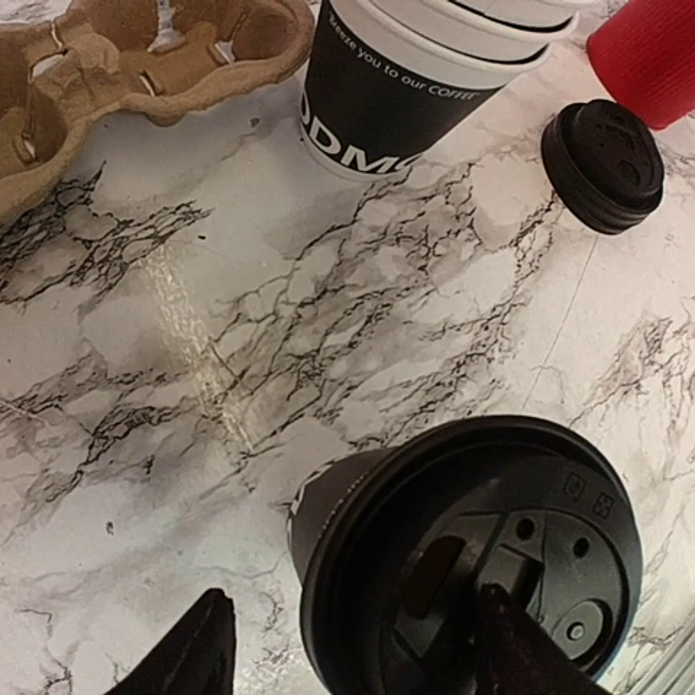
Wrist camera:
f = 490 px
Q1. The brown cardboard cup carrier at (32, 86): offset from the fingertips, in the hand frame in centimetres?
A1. 13.4 cm left, 12.6 cm up, 12.4 cm forward

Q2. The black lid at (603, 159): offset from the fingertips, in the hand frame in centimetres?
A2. 14.9 cm right, 9.0 cm up, 21.2 cm forward

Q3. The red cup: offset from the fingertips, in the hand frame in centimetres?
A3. 23.6 cm right, 18.1 cm up, 27.2 cm forward

